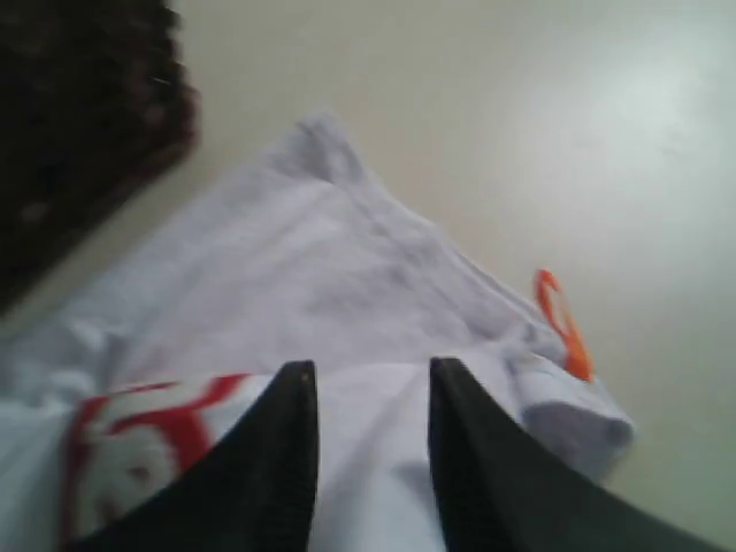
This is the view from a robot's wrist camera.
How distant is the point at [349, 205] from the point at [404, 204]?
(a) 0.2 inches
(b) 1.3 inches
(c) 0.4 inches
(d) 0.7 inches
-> (b)
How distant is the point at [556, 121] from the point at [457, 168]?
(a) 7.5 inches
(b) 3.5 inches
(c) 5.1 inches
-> (b)
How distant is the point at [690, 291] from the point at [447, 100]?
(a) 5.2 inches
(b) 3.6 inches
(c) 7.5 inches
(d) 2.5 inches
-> (c)
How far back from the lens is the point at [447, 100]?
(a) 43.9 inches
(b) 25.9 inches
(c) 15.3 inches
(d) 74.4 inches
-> (c)
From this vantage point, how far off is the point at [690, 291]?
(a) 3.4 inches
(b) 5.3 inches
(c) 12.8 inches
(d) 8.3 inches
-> (c)
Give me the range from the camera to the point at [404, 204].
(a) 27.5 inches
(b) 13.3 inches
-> (b)
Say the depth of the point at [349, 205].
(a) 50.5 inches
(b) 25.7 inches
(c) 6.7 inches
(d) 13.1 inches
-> (d)
